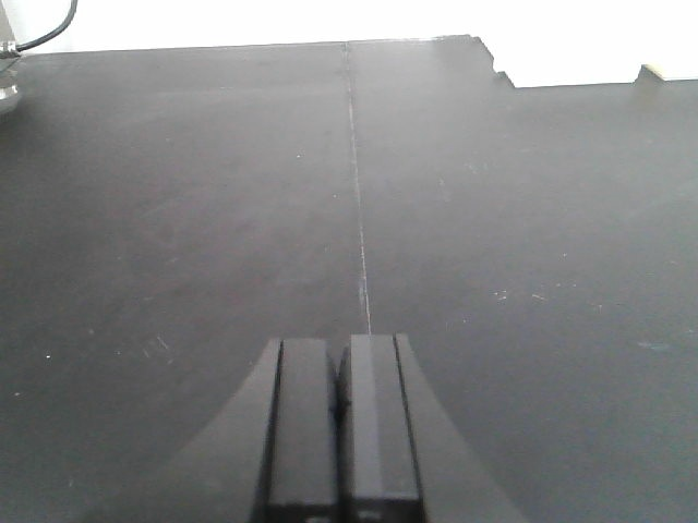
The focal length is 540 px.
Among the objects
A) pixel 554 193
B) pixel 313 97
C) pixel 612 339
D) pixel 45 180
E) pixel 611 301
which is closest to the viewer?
pixel 612 339

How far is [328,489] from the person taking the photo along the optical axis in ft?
0.24

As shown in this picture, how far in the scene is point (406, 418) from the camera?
0.09m

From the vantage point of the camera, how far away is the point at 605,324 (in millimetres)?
303

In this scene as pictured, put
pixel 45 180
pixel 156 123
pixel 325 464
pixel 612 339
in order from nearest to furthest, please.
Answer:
pixel 325 464 → pixel 612 339 → pixel 45 180 → pixel 156 123

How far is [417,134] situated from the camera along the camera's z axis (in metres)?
0.51

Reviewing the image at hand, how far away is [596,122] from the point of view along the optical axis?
20.00 inches

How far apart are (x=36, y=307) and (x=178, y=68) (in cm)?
43.8

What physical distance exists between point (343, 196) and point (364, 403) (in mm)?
340

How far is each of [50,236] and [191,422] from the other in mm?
213

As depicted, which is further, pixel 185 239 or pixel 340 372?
pixel 185 239

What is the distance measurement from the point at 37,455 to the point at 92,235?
0.18m

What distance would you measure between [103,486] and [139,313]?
0.11 meters

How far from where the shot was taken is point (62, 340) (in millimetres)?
310

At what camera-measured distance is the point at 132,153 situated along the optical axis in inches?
19.64

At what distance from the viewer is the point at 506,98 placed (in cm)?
56.3

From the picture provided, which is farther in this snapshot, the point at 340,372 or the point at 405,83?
the point at 405,83

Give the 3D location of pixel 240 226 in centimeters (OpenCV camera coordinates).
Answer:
(-7.1, -0.8, 39.6)

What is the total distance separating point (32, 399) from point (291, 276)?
0.16 metres

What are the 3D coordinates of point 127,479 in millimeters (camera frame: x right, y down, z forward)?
(-93, 108, 240)

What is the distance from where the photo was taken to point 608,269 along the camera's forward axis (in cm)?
34.0

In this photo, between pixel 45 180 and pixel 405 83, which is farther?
pixel 405 83

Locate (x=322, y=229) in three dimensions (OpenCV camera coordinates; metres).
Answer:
(-0.011, -0.006, 0.389)
